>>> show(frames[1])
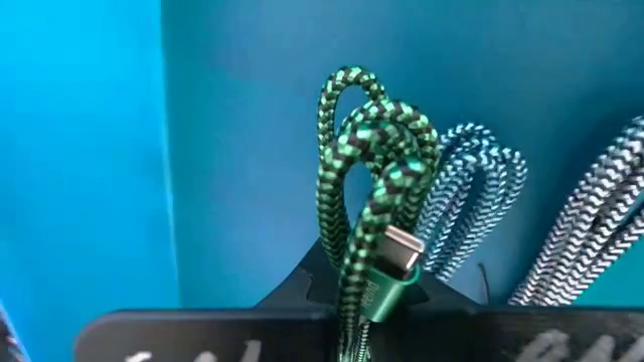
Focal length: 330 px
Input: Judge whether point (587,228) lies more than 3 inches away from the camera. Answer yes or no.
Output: yes
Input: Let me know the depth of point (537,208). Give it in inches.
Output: about 4.3 inches
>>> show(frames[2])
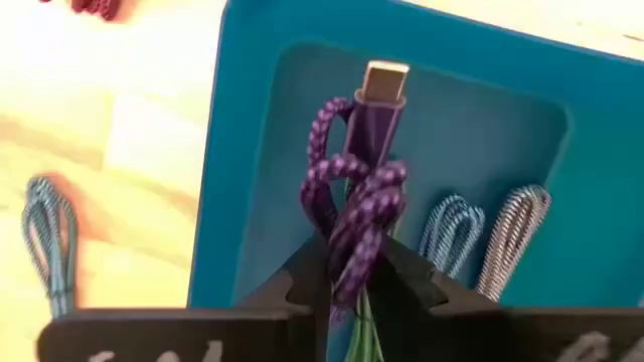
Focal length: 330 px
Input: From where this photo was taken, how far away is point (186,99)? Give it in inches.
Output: about 7.1 inches
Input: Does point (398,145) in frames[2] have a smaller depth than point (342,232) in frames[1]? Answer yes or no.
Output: no
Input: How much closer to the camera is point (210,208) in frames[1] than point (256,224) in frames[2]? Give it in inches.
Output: 1.9 inches
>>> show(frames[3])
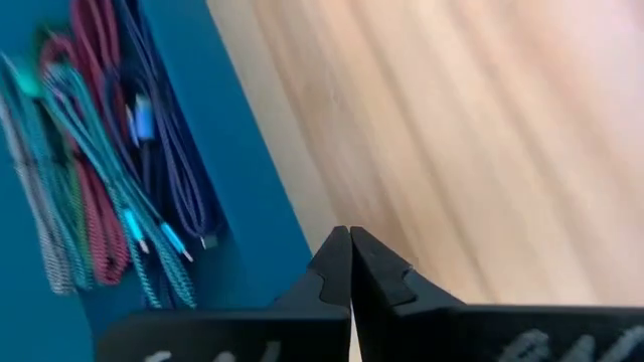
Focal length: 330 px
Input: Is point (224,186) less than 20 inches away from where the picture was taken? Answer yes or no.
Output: yes
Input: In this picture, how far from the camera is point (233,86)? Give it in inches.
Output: about 6.7 inches
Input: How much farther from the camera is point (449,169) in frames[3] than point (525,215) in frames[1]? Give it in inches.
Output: 1.4 inches
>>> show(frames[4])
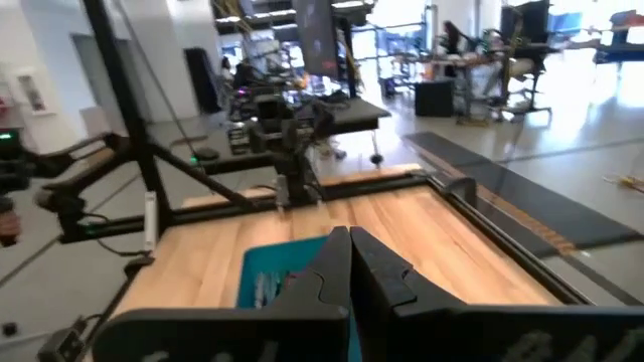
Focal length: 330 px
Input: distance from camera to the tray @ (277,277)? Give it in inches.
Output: about 23.3 inches
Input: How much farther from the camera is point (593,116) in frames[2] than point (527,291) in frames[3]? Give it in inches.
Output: 1.6 inches
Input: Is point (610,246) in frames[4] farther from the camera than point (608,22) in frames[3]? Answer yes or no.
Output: yes
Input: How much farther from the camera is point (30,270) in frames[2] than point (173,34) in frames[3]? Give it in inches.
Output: 1.6 inches
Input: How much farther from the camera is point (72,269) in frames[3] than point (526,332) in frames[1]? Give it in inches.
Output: 6.4 inches
